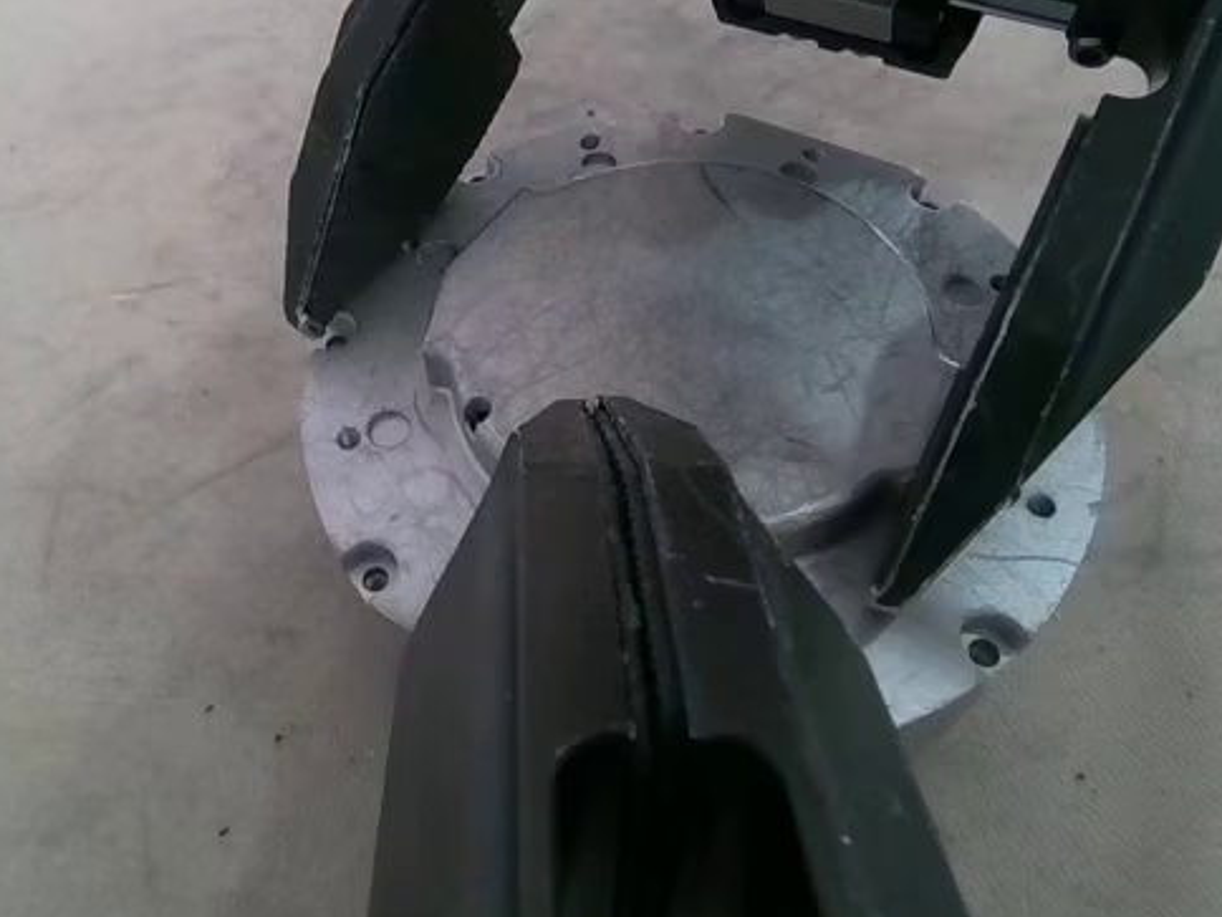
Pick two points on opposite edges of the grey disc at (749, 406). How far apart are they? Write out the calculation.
True span ≈ 9.3 cm
Edges: (334, 324), (1102, 476)
Apparent span = sqrt((1102 - 334)^2 + (476 - 324)^2) = 783 px
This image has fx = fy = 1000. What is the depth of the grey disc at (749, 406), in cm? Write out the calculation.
Distance = focal length * true span / apparent span = 1000 * 9.3 / 783 = 11.9 cm
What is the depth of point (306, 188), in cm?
13.0
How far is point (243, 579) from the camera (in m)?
0.131
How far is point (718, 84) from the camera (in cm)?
19.0
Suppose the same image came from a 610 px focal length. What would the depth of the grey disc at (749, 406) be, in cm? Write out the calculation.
Distance = focal length * true span / apparent span = 610 * 9.3 / 783 = 7.2 cm
